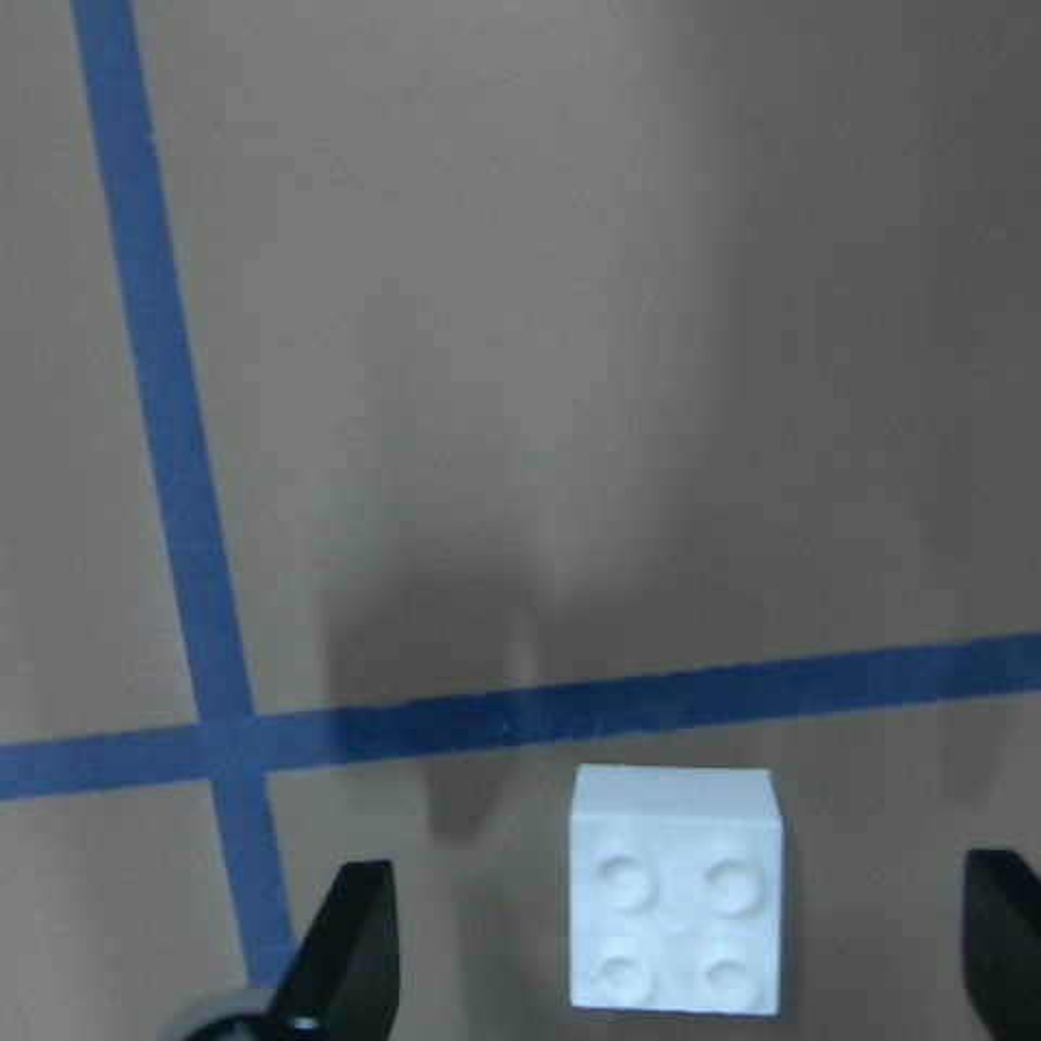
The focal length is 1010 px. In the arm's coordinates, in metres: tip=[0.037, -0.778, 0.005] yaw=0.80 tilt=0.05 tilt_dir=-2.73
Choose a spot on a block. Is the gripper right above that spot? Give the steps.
Block: at (677, 922)
Where the gripper would land: (673, 885)
Gap right in the image ≈ 0.001 m
Gap up in the image ≈ -0.002 m
Image right, in the arm's axes = (cos(yaw), sin(yaw)) = (cos(0.80), sin(0.80)) = (0.697, 0.717)
Image up, in the arm's axes = (-sin(yaw), cos(yaw)) = (-0.717, 0.697)
Move = gap right × image right + gap up × image up = 0.001 × (0.697, 0.717) + (-0.002) × (-0.717, 0.697) = (0.002, -0.001) m
Goal = tip + move = (0.037, -0.778) + (0.002, -0.001) = (0.039, -0.779) m
Distance to move = √(0.002² + (-0.001)²) = 0.002 m
Lined up (within 0.02 m)? 0.002 < 0.02, so yes
